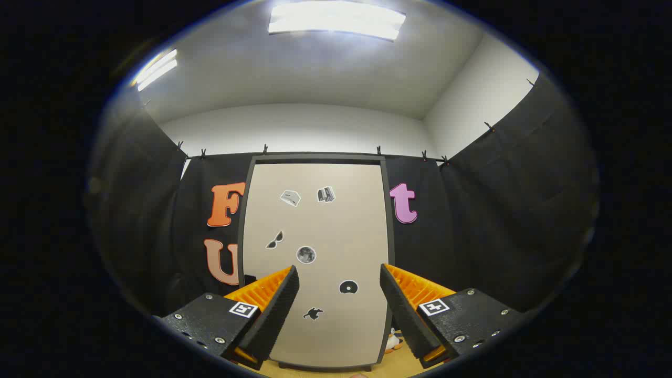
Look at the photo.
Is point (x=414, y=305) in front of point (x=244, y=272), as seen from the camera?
yes
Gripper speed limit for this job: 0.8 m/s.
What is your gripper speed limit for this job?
0.8 m/s.
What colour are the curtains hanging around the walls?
Black.
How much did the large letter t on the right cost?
I can't tell from the photo.
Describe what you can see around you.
A pale upright board with a dark frame stands in front of me, with several small black-and-white cutout pictures on it. Large letters hang on dark curtains to either side, and bright lights shine from the ceiling. My two gripper fingers, with orange parts, reach in from the bottom.
